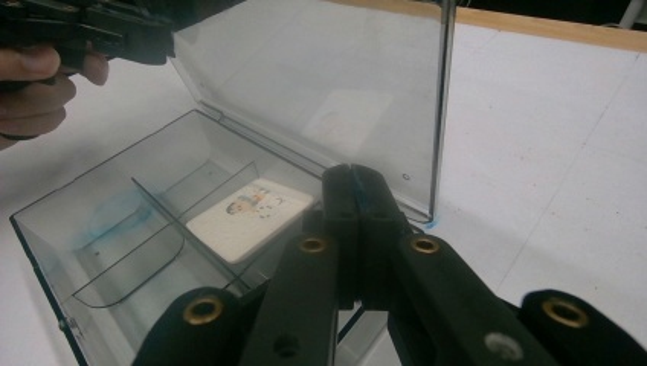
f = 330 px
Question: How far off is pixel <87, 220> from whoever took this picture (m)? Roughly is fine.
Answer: 0.23

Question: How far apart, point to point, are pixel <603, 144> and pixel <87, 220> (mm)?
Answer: 358

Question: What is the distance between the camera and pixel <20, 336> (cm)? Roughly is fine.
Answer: 18

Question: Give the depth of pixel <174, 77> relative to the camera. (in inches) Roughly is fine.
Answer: 15

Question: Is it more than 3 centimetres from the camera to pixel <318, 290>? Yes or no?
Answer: yes

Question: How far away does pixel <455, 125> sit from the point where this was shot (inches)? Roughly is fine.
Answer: 10

